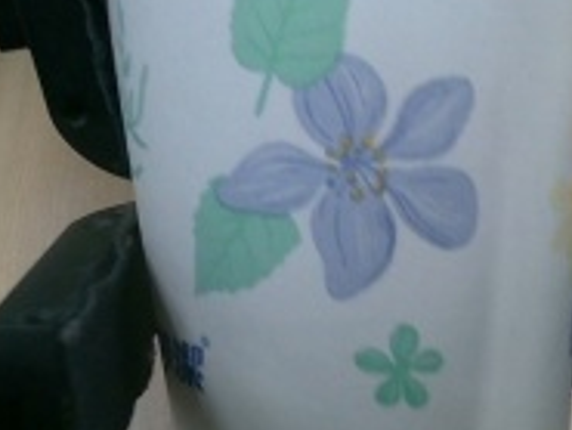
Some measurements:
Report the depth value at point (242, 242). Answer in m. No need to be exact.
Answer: 0.07m
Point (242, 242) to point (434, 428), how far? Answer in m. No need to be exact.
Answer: 0.03m
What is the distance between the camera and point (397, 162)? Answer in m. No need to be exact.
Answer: 0.06m
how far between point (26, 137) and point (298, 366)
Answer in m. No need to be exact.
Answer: 0.21m
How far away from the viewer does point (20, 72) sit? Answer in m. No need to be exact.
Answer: 0.27m
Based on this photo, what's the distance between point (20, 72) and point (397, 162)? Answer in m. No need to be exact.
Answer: 0.25m
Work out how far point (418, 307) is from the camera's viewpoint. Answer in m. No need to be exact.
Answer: 0.07m
